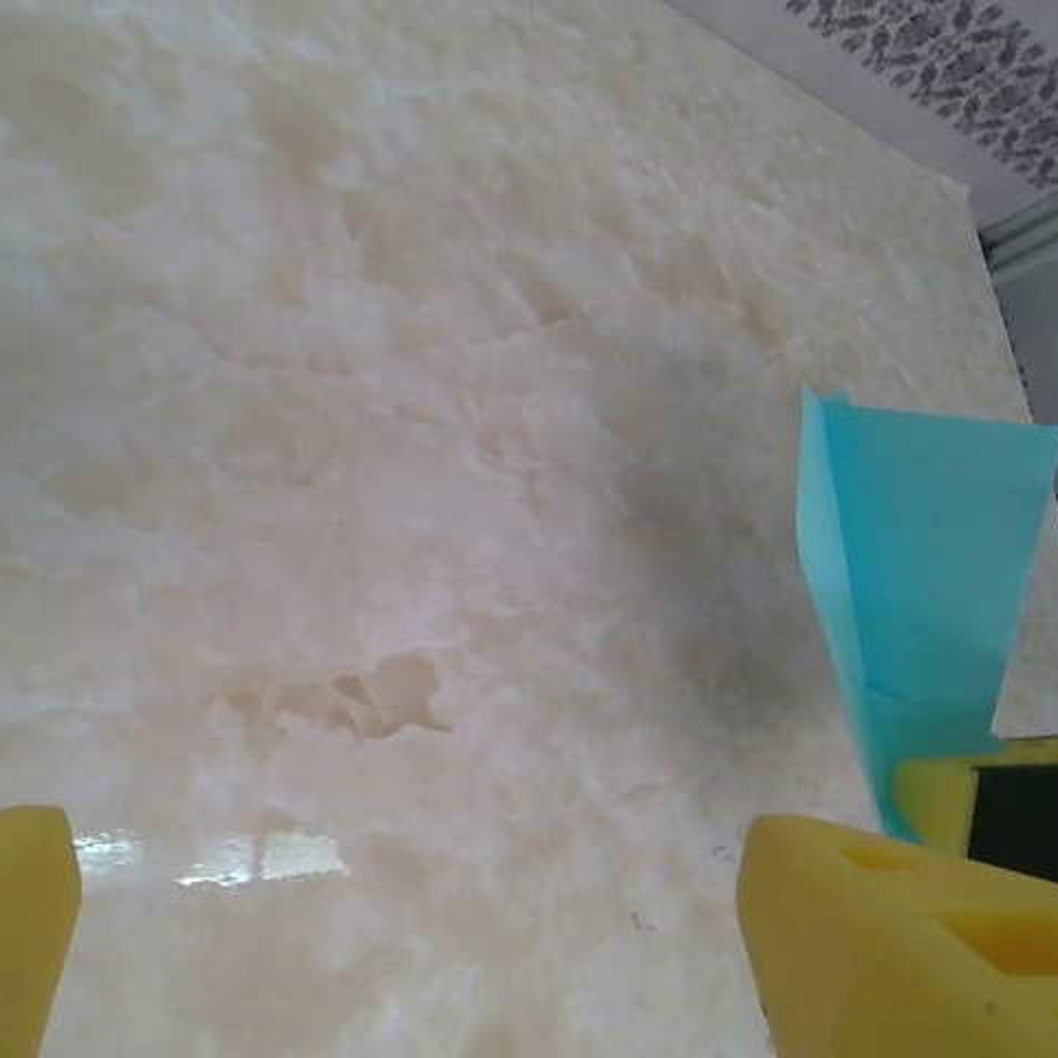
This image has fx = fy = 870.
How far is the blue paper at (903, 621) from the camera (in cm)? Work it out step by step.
Physical size ≈ 12.3 cm
Opposite edges: (876, 802), (934, 416)
Size in pixels = √((934 - 876)² + (802 - 416)²) = 390 px
Distance = focal length × physical size / size in pixels = 870 × 12.3 / 390 = 27.4 cm
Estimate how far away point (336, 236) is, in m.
0.327
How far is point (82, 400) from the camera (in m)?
0.256
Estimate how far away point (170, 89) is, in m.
0.304
